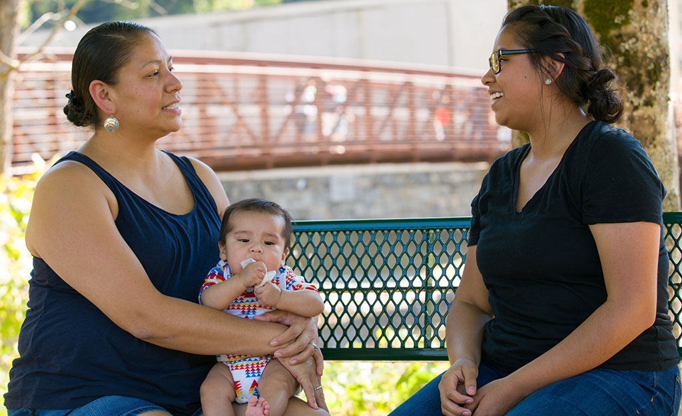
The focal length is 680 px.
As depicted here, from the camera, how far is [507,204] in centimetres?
213

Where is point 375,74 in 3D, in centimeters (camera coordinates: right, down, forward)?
(81, -315, 1608)

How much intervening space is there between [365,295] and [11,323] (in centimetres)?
281

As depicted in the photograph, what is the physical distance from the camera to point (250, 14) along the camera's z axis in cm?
2414

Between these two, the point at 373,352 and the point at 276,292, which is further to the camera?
the point at 373,352

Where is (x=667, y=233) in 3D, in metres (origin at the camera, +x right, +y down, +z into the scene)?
(1.20, 0.09, 2.50)

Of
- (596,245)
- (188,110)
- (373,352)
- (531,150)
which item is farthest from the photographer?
(188,110)

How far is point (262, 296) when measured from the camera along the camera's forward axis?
220cm

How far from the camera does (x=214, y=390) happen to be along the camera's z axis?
2143mm

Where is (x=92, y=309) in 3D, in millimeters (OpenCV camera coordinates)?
(-769, 315, 2102)

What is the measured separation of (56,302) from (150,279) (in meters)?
0.29

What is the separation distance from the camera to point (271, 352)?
2203 millimetres

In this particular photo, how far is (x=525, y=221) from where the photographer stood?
6.57 feet

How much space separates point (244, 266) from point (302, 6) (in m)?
22.8

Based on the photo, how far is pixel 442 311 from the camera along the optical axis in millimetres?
2795

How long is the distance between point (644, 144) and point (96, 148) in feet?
7.36

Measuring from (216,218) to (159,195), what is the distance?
26cm

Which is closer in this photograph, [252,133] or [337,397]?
[337,397]

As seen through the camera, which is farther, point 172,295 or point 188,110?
point 188,110

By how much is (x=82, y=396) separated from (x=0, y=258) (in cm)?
260

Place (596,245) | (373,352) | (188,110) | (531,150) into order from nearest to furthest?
(596,245), (531,150), (373,352), (188,110)

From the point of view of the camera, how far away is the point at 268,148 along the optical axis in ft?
48.8

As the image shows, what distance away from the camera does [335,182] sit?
16.9 meters
